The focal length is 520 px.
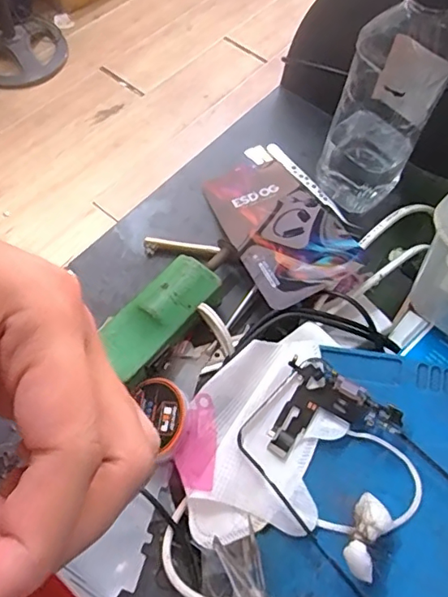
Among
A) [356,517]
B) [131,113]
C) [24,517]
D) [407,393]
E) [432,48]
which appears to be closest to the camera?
[24,517]

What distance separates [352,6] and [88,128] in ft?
4.161

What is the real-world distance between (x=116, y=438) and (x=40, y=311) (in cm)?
4.6

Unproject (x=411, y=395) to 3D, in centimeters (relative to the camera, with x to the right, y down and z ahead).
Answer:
(10.6, 5.4, 30.4)

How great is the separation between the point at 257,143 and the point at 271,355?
225mm

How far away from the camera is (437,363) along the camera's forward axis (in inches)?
12.26

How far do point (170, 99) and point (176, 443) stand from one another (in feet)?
4.977

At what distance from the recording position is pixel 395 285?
40.8 cm

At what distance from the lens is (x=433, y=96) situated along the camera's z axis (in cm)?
35.3

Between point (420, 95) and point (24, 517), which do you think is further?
point (420, 95)

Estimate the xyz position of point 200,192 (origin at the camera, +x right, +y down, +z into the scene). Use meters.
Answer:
(-0.020, -0.090, 0.436)

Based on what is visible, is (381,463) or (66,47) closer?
(381,463)

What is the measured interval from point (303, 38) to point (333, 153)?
4.45 inches

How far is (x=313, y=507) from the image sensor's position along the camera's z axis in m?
0.294

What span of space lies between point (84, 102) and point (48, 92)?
126 millimetres

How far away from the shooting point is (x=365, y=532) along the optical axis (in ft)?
0.874

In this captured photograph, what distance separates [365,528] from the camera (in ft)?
0.874

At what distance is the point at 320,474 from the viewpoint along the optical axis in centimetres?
30.1

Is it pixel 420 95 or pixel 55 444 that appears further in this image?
pixel 420 95

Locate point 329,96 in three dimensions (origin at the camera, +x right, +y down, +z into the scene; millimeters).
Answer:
(96, -183, 460)

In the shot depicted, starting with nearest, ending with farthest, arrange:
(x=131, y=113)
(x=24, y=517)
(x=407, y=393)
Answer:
(x=24, y=517) → (x=407, y=393) → (x=131, y=113)

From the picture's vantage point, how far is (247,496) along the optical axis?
0.304 meters

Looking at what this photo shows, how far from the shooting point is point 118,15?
173.0 centimetres
